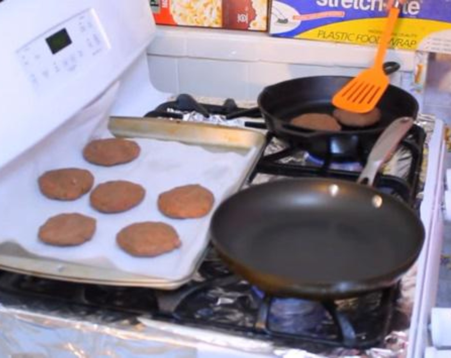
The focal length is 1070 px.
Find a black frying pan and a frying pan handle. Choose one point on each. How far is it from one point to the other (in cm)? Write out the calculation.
Black frying pan: pixel (320, 233), depth ≈ 145.0 cm
Frying pan handle: pixel (384, 148), depth ≈ 154.6 cm
Difference in the image plane ≈ 15.6 cm
Depth difference = 154.6 − 145.0 = 9.6 cm
Total distance = √(difference in the image plane² + depth difference²) = √(15.6² + 9.6²) = 18.3 cm
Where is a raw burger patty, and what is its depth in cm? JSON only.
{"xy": [148, 238], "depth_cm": 140.4}
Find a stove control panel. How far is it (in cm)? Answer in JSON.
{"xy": [63, 50], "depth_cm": 156.9}
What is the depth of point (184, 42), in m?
1.93
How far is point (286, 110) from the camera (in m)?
1.78
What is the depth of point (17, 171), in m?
1.53
